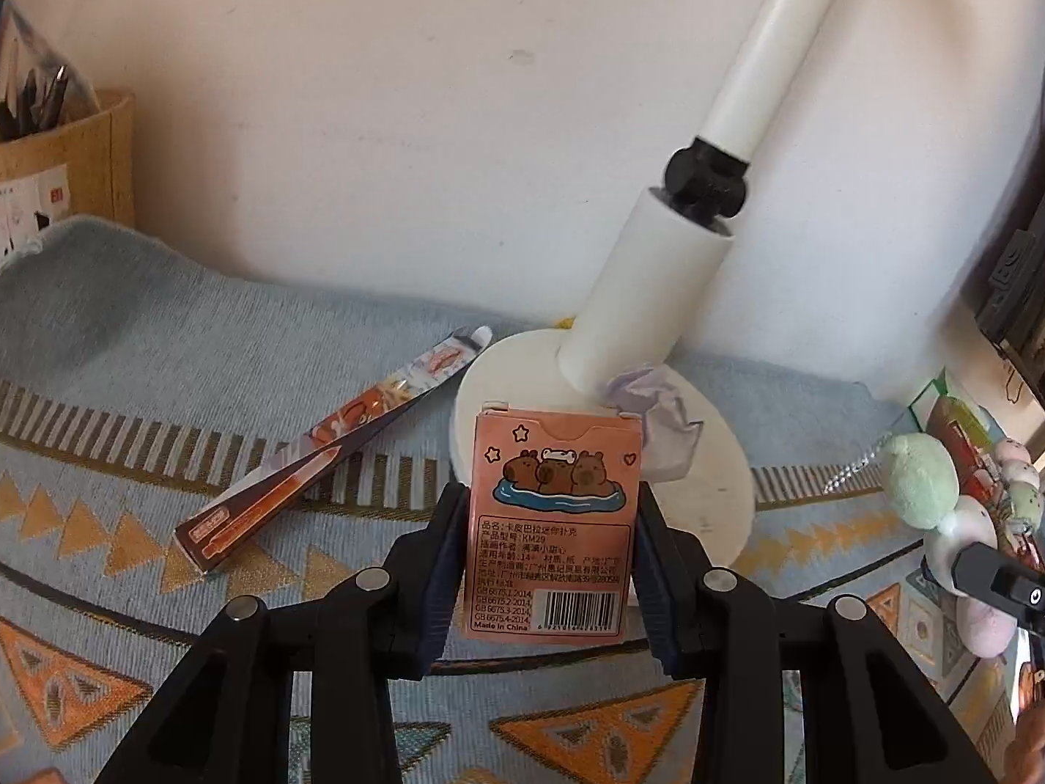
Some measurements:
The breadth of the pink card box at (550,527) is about 4 centimetres.
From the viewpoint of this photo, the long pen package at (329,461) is 16 centimetres away.
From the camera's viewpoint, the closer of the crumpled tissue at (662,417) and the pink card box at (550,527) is the pink card box.
